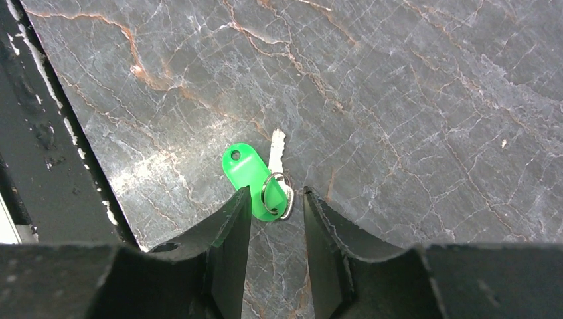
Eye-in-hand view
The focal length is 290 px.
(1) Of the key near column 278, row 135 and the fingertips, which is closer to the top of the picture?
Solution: the key near column 278, row 135
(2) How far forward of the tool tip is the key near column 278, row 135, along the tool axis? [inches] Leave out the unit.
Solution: 1.5
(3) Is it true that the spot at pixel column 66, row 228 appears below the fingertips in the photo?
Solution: yes
